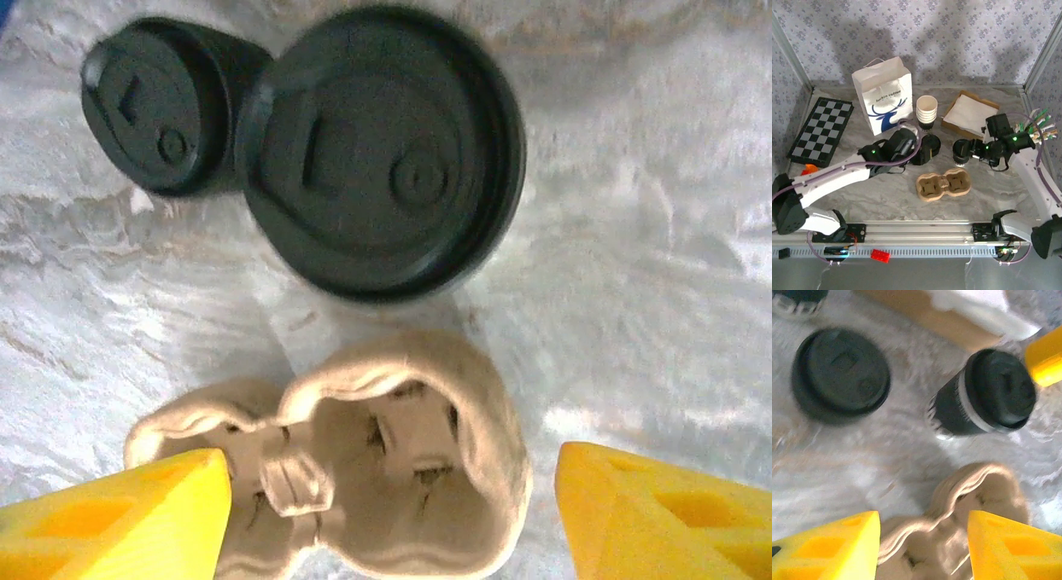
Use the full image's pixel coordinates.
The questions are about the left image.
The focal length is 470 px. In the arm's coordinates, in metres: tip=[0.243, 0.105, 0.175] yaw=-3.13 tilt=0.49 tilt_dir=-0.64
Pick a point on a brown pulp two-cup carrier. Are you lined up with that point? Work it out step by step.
Brown pulp two-cup carrier: pixel (362, 471)
Going straight down, the gripper lands at: (513, 313)
Error right in the image ≈ -0.067 m
Error up in the image ≈ -0.079 m
Image right, in the arm's axes = (cos(yaw), sin(yaw)) = (cos(-3.13), sin(-3.13)) = (-1.000, -0.012)
Image up, in the arm's axes = (-sin(yaw), cos(yaw)) = (0.012, -1.000)
Move = error right × image right + error up × image up = -0.067 × (-1.000, -0.012) + (-0.079) × (0.012, -1.000) = (0.066, 0.080) m
New position = tip + move = (0.243, 0.105) + (0.066, 0.080) = (0.309, 0.185) m
Length of the move = √(0.066² + 0.080²) = 0.104 m
Lined up (within 0.02 m)? 0.104 ≥ 0.02, so no
